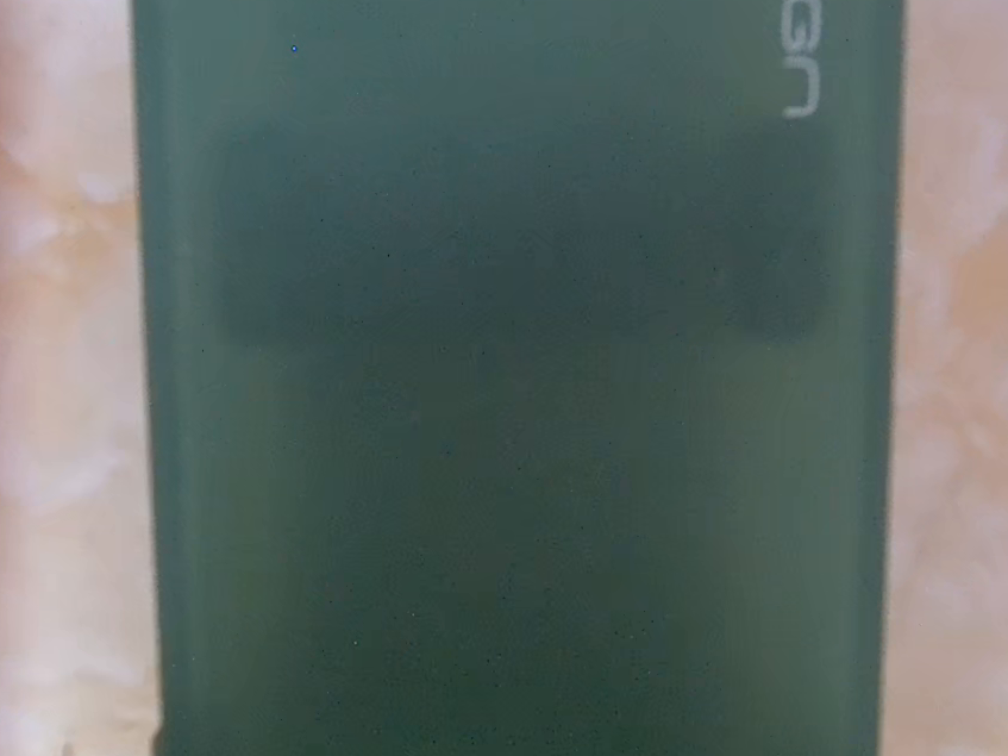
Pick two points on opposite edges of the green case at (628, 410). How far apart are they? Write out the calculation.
Real span ~ 7.3 cm
Edge pixels: (151, 410), (888, 410)
Apparent span = 888 - 151 = 737 px
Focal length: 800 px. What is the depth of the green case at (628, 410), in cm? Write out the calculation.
Distance = focal length * real span / apparent span = 800 * 7.3 / 737 = 7.9 cm
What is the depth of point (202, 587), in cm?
7.9
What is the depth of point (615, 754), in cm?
8.0
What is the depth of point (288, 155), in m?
0.08
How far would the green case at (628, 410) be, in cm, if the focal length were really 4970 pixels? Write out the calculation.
Distance = focal length * real span / apparent span = 4970 * 7.3 / 737 = 49.2 cm
